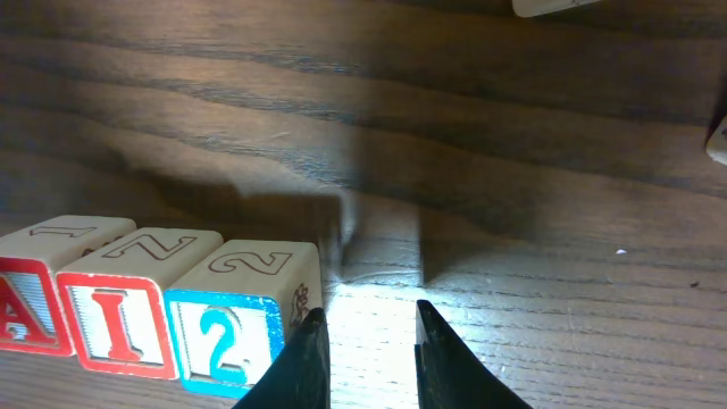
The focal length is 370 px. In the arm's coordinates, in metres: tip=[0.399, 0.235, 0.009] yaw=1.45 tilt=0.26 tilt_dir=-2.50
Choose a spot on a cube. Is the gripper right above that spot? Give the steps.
Cube: pixel (241, 300)
Going straight down, the gripper lands at: (369, 306)
Error right in the image: about -0.023 m
Error up in the image: about 0.016 m
Image right, in the arm's axes = (cos(yaw), sin(yaw)) = (cos(1.45), sin(1.45)) = (0.121, 0.993)
Image up, in the arm's axes = (-sin(yaw), cos(yaw)) = (-0.993, 0.121)
Move = error right * image right + error up * image up = -0.023 * (0.121, 0.993) + 0.016 * (-0.993, 0.121) = (-0.019, -0.021) m
Target = tip + move = (0.399, 0.235) + (-0.019, -0.021) = (0.380, 0.214) m
Length of the move = sqrt((-0.019)^2 + (-0.021)^2) = 0.028 m
Lined up (within 0.02 m)? 0.028 >= 0.02, so no
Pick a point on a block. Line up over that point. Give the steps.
Block: pixel (111, 284)
Going straight down, the gripper lands at: (369, 306)
Error right in the image: about -0.056 m
Error up in the image: about 0.017 m
Image right, in the arm's axes = (cos(yaw), sin(yaw)) = (cos(1.45), sin(1.45)) = (0.121, 0.993)
Image up, in the arm's axes = (-sin(yaw), cos(yaw)) = (-0.993, 0.121)
Move = error right * image right + error up * image up = -0.056 * (0.121, 0.993) + 0.017 * (-0.993, 0.121) = (-0.024, -0.054) m
Target = tip + move = (0.399, 0.235) + (-0.024, -0.054) = (0.375, 0.181) m
Length of the move = sqrt((-0.024)^2 + (-0.054)^2) = 0.059 m
Lined up before moving (within 0.02 m)? 0.059 >= 0.02, so no
